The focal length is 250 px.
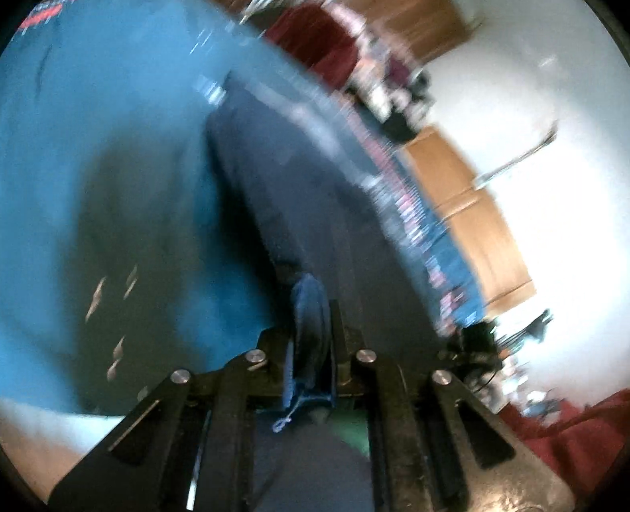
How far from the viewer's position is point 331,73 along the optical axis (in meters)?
1.273

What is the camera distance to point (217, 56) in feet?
1.230

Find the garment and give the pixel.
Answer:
(314, 219)

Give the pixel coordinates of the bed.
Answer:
(95, 136)

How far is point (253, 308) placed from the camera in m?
0.209

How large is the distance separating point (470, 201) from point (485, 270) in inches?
17.69

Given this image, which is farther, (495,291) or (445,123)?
(445,123)

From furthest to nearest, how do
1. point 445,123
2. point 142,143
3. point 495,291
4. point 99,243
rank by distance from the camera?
point 445,123, point 495,291, point 142,143, point 99,243

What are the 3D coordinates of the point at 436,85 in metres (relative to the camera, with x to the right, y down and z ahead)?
(1.135, -1.555, 1.657)

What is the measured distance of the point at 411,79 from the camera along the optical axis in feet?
5.279

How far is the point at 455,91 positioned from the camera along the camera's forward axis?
153.1 centimetres

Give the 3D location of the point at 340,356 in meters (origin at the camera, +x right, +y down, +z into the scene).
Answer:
(0.009, 0.035, 0.082)

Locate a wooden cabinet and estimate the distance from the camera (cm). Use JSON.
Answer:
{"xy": [473, 219], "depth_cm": 126.7}

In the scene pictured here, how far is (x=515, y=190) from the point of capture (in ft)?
3.718

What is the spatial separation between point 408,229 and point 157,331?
931 millimetres

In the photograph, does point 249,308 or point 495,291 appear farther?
point 495,291

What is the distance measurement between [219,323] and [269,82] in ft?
2.134

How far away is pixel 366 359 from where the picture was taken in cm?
7.8

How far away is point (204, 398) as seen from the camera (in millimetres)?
63

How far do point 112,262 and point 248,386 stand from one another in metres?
0.130
